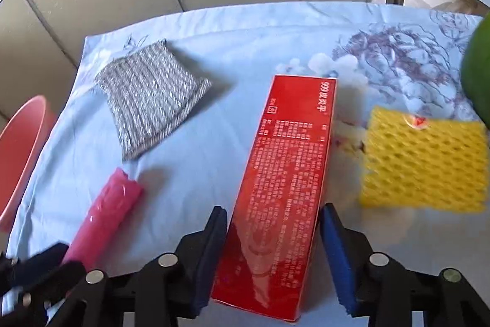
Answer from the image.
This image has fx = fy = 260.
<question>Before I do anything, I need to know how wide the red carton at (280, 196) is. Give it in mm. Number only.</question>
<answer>40</answer>
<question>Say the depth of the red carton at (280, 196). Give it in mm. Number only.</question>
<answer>120</answer>
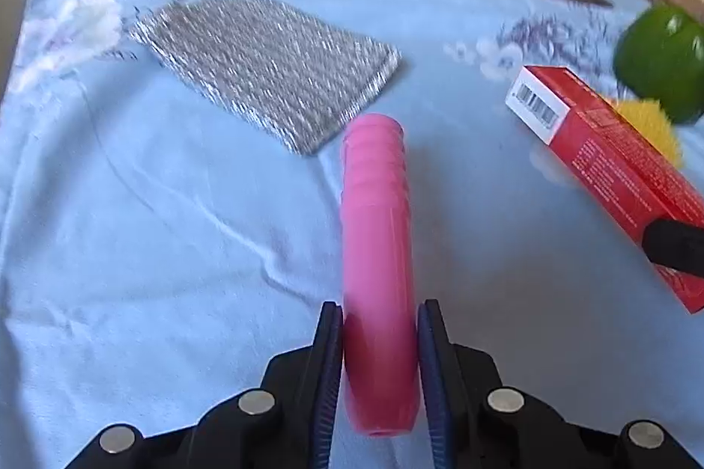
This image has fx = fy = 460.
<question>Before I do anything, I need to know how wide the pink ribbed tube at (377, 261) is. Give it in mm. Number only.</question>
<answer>21</answer>
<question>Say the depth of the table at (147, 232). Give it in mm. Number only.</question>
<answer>168</answer>
